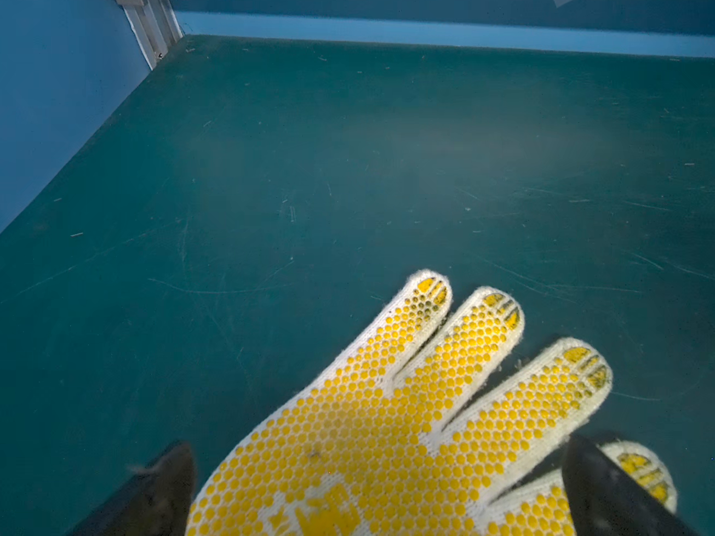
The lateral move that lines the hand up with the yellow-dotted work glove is 2 mm to the left.
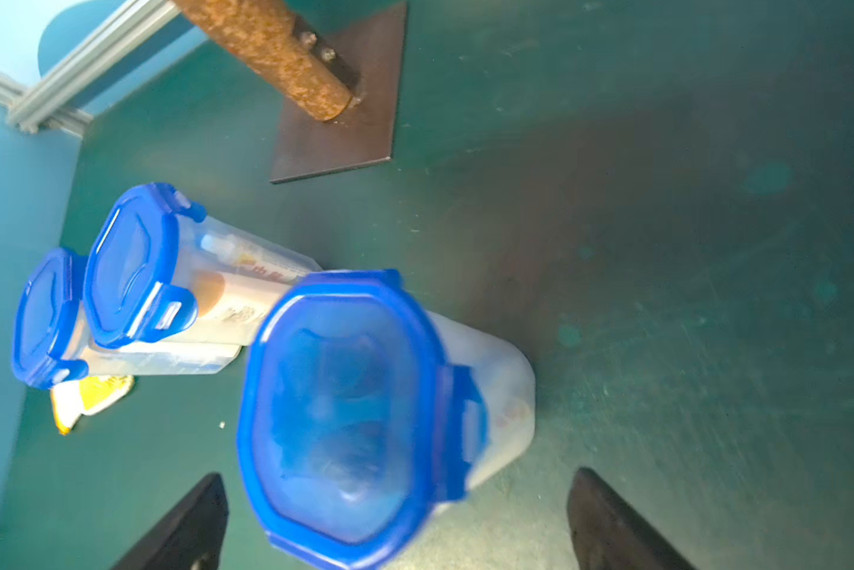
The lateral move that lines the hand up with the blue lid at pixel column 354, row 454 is 11 mm to the left.
